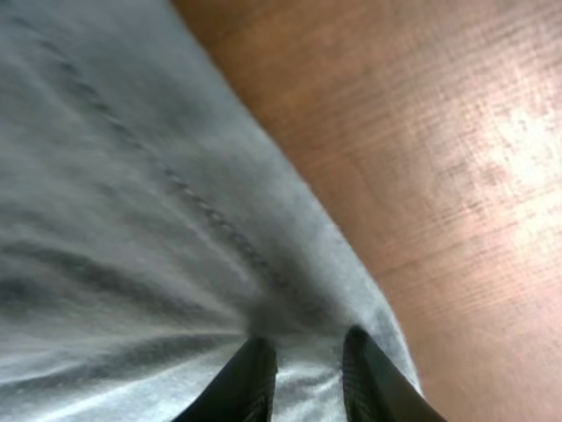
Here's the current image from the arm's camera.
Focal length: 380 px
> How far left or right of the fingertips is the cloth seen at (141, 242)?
Left 34 mm.
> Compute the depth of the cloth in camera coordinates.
77 mm.
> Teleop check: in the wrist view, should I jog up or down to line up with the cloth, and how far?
Up 33 mm.
